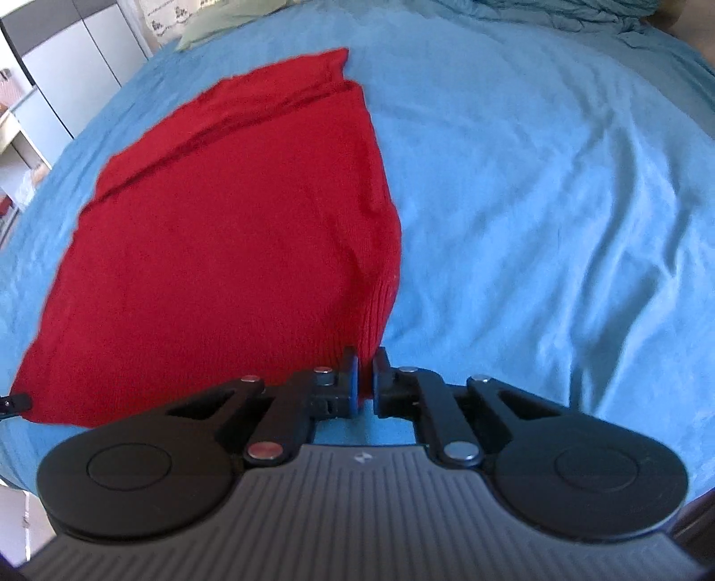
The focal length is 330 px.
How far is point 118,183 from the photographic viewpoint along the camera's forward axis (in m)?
0.36

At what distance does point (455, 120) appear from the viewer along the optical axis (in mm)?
272

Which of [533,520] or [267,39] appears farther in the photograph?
[267,39]

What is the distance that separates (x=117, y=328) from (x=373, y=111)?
31.0 centimetres

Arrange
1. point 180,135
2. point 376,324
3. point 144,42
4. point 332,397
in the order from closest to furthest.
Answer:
point 332,397, point 376,324, point 180,135, point 144,42

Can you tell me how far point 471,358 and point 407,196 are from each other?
123 mm

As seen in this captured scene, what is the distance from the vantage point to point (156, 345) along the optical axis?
197mm

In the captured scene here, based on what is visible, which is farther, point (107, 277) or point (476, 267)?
point (107, 277)

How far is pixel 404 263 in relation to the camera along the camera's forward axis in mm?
200

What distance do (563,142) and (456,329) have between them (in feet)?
0.66

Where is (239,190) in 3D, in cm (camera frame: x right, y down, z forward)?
(-11.0, -8.1, 27.6)

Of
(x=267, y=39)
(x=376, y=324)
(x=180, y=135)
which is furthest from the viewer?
(x=267, y=39)

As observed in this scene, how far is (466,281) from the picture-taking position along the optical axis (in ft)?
0.60

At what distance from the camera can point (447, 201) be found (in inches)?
8.65

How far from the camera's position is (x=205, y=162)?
318mm

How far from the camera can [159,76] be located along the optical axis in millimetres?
774

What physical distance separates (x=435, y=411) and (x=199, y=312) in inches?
7.34

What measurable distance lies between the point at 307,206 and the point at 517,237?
151 millimetres

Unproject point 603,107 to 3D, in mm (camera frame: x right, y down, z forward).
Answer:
(260, -187, 254)

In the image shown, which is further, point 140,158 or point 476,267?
point 140,158

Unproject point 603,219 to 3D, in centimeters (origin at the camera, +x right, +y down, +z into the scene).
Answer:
(16.9, -4.3, 18.6)

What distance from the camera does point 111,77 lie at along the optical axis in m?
1.08

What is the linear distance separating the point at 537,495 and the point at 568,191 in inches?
8.93
